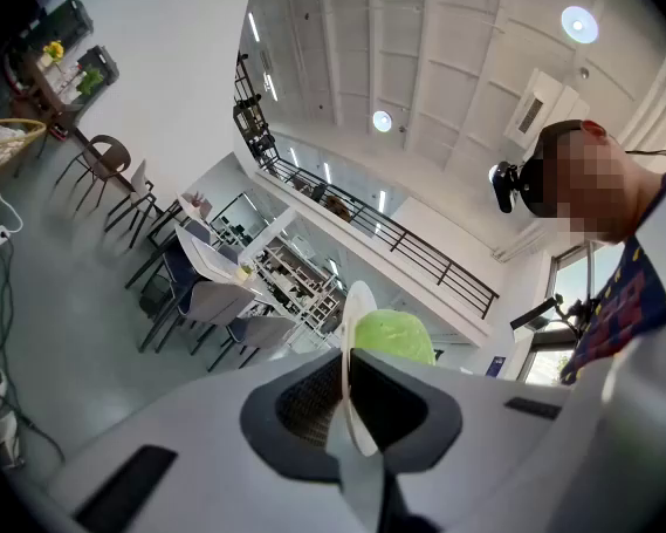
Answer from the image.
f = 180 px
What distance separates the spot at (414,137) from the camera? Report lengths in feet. Looking through the camera, the spot at (414,137) is about 13.8 ft away.
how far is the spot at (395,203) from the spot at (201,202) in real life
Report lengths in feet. Measured point to point, the spot at (201,202) and the spot at (395,203) are 19.6 ft apart.
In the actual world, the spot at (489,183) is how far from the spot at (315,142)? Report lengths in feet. Measured in 3D, the distance from the spot at (489,183) to the spot at (315,142) is 18.8 ft.
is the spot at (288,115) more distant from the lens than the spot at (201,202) Yes
